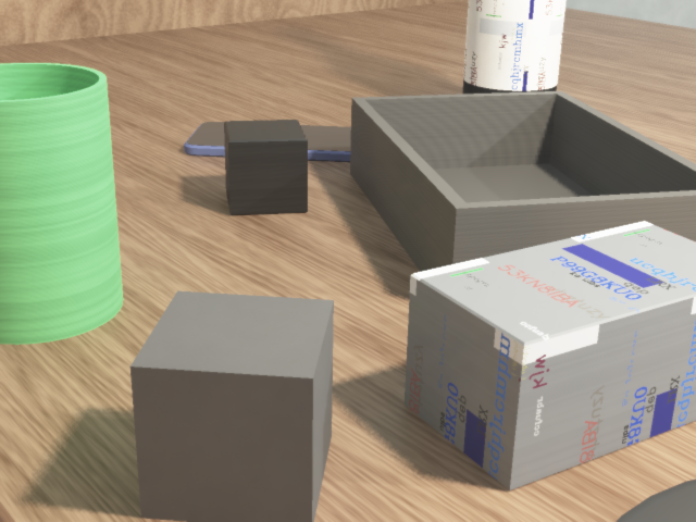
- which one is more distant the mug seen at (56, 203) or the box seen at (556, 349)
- The mug
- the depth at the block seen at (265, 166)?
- ~0.596m
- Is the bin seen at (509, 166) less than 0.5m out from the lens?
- Nope
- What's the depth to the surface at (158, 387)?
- ~0.310m
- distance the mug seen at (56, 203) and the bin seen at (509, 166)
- ~0.371m
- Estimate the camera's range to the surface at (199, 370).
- ~0.306m
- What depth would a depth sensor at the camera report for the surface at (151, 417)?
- ~0.314m
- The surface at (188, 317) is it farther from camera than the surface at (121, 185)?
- Nope
